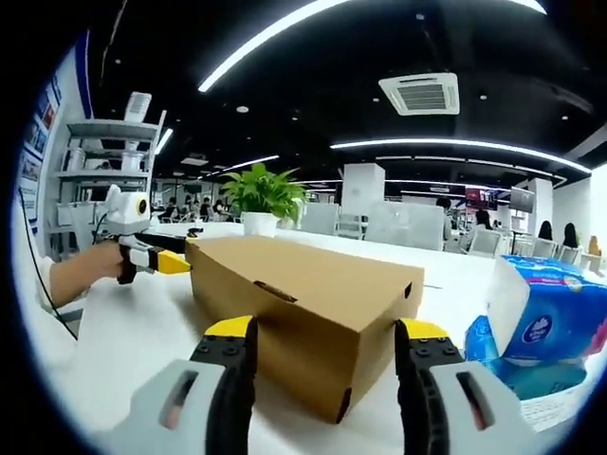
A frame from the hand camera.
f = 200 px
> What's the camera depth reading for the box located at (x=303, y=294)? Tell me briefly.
It's roughly 0.12 meters from the lens.
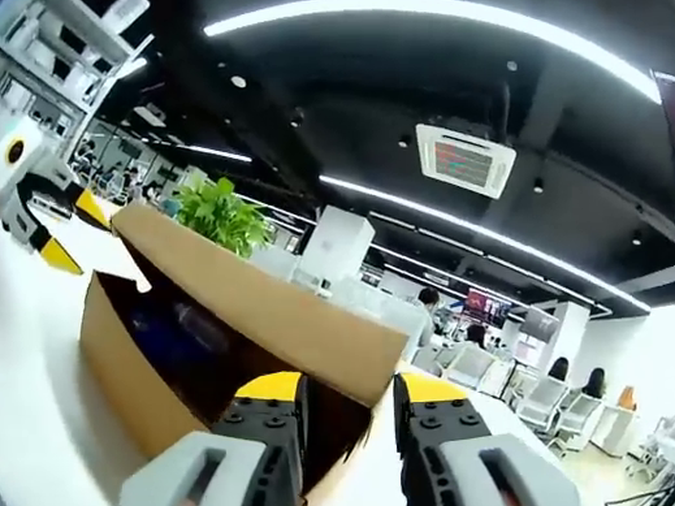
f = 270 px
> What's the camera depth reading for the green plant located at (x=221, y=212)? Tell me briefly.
It's roughly 0.78 meters from the lens.
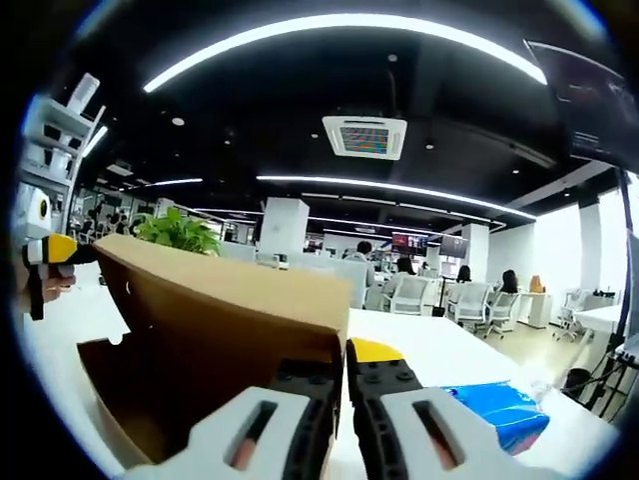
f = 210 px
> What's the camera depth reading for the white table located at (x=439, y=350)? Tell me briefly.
It's roughly 0.53 meters from the lens.
